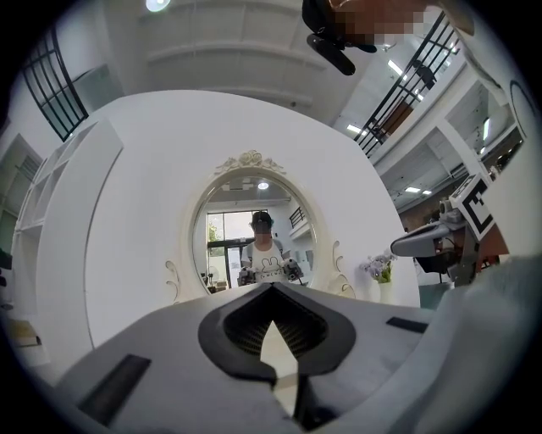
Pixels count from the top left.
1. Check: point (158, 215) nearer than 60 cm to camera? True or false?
true
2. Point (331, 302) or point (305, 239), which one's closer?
Going with point (331, 302).
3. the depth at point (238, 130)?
It's roughly 66.8 cm from the lens.
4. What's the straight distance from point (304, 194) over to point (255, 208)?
About 21.7 cm.
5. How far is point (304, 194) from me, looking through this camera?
It's 53.2 cm away.
